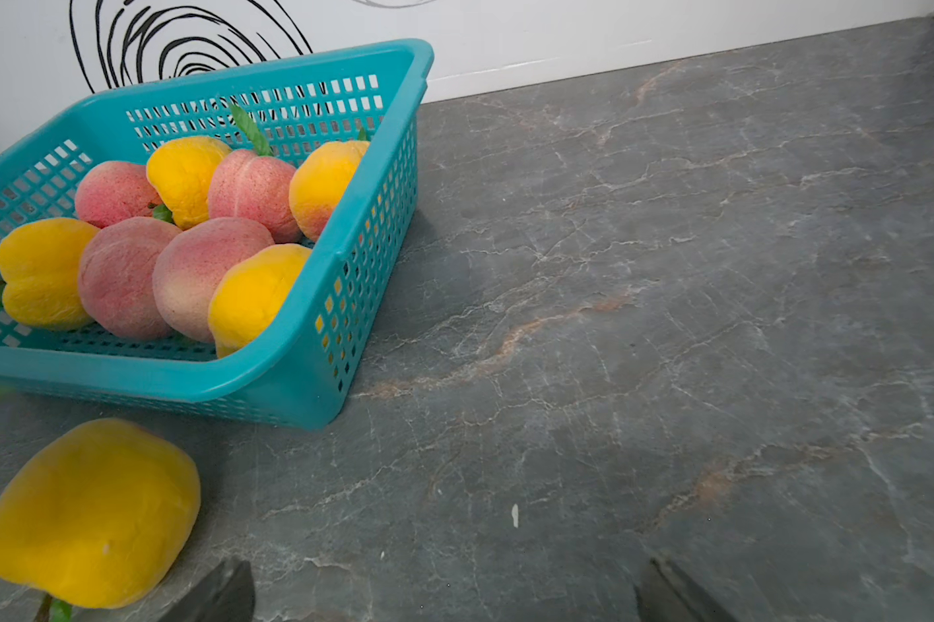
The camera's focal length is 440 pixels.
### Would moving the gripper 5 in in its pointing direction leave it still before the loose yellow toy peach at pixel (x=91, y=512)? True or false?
false

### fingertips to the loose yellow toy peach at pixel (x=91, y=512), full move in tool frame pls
You'd move 0.149 m to the left, 0.071 m down and 0.058 m forward.

